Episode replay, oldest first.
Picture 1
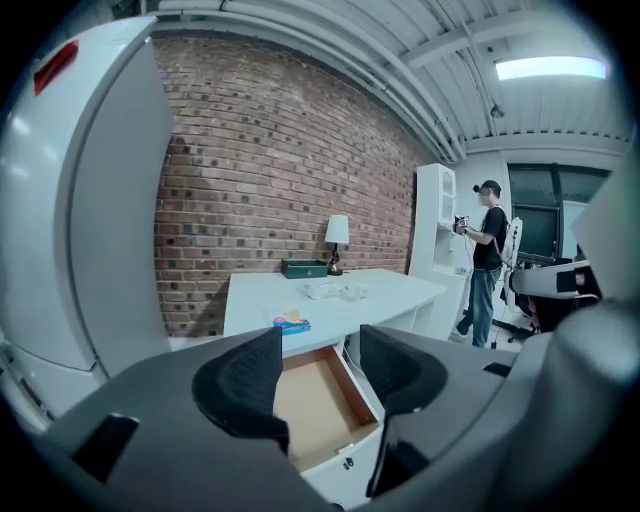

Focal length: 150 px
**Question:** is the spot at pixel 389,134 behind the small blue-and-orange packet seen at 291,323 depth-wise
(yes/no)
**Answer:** yes

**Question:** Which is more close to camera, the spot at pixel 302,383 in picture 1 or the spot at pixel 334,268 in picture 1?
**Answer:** Closer: the spot at pixel 302,383 in picture 1

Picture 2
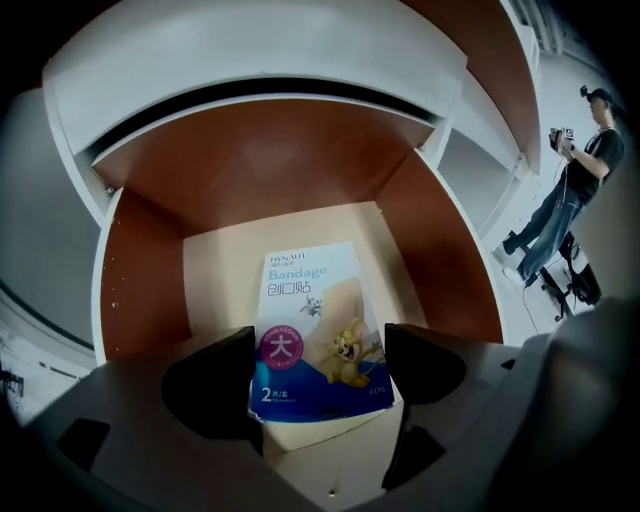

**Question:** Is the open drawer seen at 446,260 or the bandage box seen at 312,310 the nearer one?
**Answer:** The bandage box.

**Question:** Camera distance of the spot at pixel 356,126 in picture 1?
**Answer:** Looks like 1.085 metres.

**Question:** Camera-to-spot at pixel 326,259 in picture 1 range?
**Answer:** About 1.108 metres from the camera.

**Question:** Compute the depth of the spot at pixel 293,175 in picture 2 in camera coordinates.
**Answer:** 0.136 metres.

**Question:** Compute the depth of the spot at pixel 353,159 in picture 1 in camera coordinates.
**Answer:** About 1.116 metres.

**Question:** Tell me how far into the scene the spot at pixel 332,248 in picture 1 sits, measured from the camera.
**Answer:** I'd say 1.121 metres.

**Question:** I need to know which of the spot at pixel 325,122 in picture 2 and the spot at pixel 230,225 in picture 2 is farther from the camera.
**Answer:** The spot at pixel 230,225 in picture 2, I'd say.

